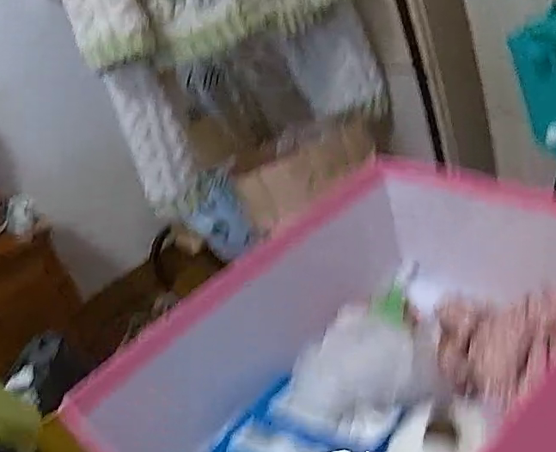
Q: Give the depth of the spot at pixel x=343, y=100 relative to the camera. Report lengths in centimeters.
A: 142.3 cm
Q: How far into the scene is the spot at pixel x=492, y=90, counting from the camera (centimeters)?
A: 113.4 cm
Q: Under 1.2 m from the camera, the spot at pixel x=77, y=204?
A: No
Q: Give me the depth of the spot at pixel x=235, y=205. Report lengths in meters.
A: 1.508 m
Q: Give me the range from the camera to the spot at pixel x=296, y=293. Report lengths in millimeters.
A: 433 mm
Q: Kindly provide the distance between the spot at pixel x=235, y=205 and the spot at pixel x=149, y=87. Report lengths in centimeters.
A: 41.8 cm
